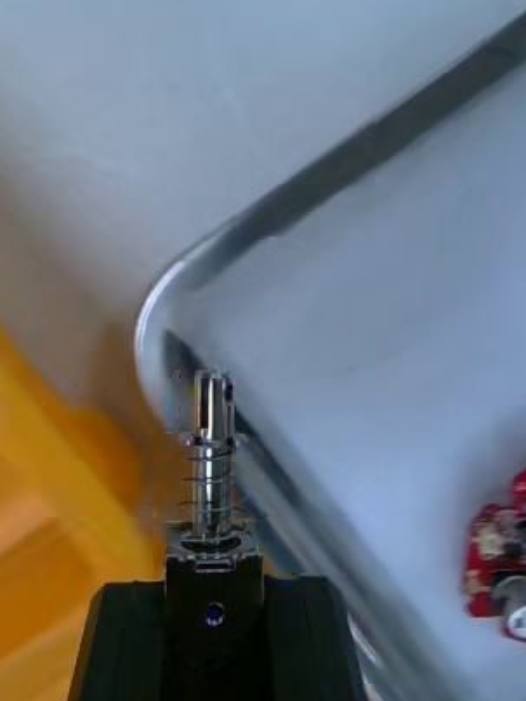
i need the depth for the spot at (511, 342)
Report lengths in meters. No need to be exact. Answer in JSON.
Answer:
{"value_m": 0.26}
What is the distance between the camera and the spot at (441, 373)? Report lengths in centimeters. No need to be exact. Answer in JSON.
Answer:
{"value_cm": 26}
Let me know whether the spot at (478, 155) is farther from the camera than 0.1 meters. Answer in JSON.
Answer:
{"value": true}
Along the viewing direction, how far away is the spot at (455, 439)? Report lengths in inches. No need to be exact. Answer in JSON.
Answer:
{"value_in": 10}
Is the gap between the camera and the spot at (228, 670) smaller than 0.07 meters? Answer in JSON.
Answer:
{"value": false}
